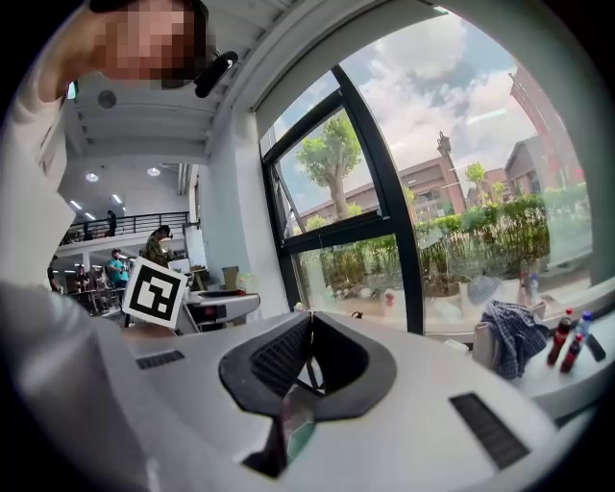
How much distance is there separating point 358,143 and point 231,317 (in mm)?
872

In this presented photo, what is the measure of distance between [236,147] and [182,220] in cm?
552.6

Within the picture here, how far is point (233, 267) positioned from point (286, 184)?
91.0 centimetres

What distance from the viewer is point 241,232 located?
3.338 ft

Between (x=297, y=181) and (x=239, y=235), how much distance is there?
2.014 feet

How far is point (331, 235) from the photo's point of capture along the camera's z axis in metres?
0.83

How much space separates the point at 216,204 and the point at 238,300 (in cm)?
177.7

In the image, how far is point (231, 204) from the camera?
1133 mm

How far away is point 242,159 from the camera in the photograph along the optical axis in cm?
107.0

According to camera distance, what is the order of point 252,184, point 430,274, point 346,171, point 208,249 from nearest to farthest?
point 430,274
point 346,171
point 252,184
point 208,249

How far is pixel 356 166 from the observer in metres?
0.72

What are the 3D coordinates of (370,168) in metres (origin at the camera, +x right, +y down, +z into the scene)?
(0.267, -0.340, 0.608)

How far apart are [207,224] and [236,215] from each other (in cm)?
164.2

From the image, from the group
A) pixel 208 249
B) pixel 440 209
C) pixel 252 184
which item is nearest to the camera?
pixel 440 209

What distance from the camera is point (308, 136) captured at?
909mm

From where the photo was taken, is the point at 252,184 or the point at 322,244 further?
the point at 252,184

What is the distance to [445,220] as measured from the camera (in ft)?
1.51

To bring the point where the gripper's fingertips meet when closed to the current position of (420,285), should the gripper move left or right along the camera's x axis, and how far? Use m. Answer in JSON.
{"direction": "right", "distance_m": 0.457}

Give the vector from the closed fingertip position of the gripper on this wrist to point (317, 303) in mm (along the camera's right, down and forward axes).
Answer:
(46, 467, 1064)

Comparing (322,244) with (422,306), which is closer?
(422,306)

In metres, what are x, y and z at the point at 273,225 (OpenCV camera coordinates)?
(-0.328, -0.136, 1.175)

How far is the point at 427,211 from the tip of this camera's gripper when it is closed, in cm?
64.8

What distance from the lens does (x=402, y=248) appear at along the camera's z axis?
0.56m

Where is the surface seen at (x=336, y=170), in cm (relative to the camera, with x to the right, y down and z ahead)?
(14.2, -42.3, 80.7)

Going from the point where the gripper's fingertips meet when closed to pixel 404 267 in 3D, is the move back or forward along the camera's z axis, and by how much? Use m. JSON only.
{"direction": "forward", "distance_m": 0.447}

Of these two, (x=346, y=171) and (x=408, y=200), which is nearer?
(x=408, y=200)

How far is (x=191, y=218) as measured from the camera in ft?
14.52
